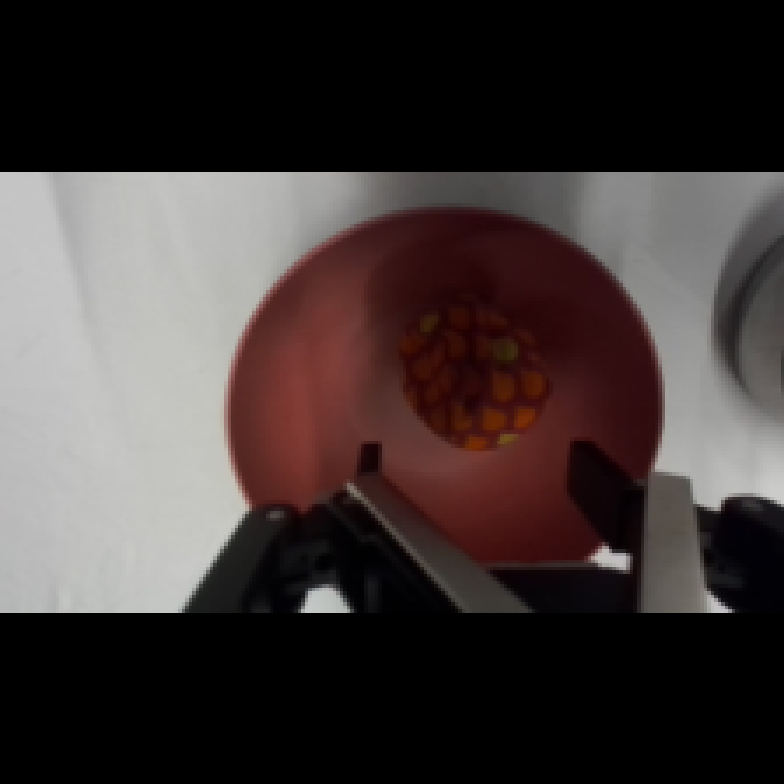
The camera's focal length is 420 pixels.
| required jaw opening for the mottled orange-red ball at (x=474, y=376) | 7.3 centimeters. |
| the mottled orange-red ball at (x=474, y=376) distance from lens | 20.5 centimeters. |
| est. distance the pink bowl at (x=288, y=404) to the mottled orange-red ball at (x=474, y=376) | 9.0 centimeters. |
